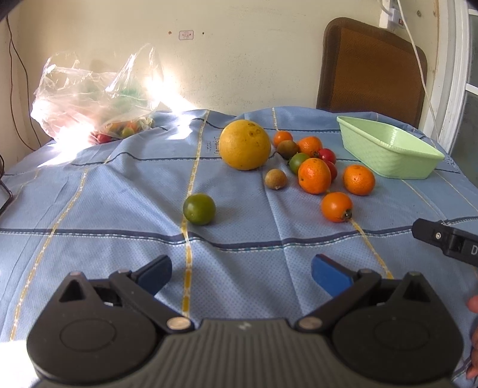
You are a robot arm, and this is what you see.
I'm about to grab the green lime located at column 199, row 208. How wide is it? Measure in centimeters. 2.8 centimeters
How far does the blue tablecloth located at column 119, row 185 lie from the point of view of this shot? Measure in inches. 8.4 inches
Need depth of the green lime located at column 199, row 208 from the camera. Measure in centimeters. 17.9 centimeters
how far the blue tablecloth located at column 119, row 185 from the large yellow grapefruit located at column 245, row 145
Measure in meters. 0.146 meters
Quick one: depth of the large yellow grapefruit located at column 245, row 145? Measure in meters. 0.241 meters
